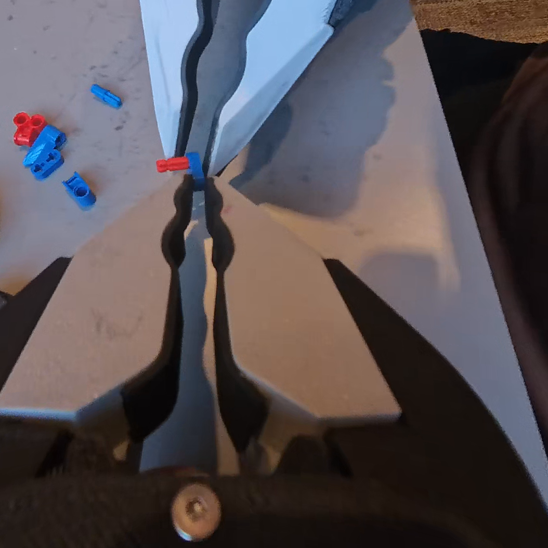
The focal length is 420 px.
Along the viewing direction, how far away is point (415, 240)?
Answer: Depth: 6.9 inches.
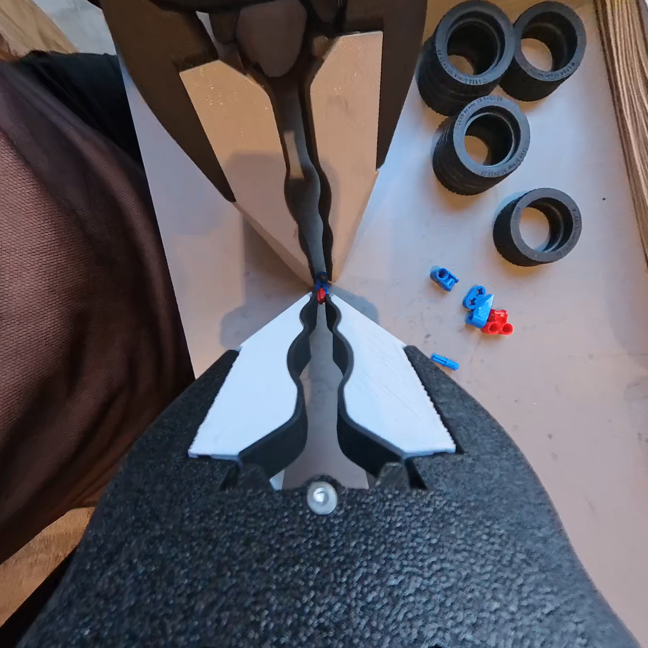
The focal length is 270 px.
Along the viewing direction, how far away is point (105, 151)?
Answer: Depth: 7.0 inches.
